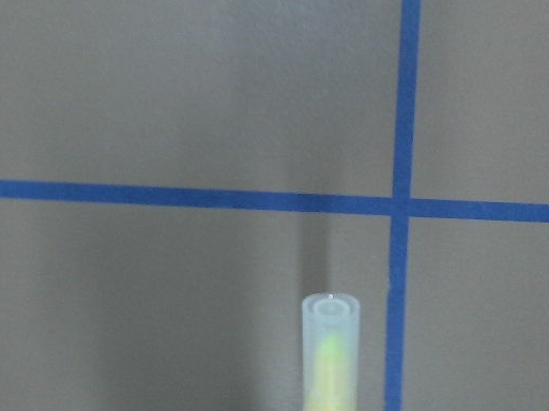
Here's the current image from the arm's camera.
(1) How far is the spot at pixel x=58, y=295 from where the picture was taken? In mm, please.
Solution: 278 millimetres
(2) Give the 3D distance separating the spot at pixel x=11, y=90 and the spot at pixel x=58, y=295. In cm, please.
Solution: 11.5 centimetres
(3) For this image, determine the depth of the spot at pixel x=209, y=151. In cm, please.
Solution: 26.9 centimetres
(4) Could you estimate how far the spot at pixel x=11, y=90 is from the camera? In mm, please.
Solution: 271 millimetres
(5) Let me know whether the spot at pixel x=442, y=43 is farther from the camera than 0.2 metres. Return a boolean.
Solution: True
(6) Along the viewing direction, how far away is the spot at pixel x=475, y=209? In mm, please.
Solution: 265 millimetres
